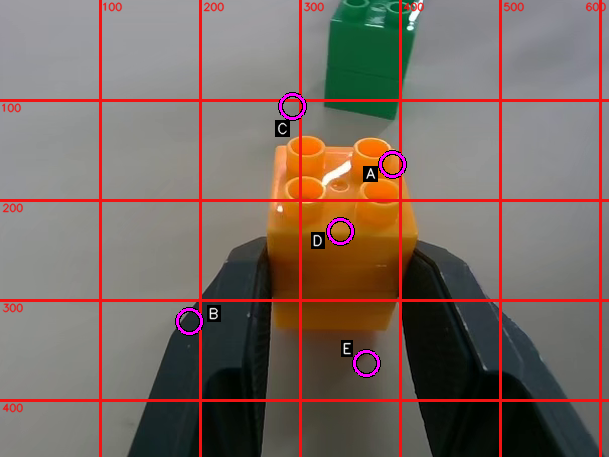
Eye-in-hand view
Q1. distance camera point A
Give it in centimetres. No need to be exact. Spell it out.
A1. nine centimetres

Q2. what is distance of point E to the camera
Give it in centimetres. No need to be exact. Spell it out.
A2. ten centimetres

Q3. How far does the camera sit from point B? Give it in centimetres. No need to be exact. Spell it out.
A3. seven centimetres

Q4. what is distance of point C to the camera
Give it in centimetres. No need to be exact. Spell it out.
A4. nineteen centimetres

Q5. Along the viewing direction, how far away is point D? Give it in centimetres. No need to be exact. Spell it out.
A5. eight centimetres

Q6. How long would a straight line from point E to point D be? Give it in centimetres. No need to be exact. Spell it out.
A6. four centimetres

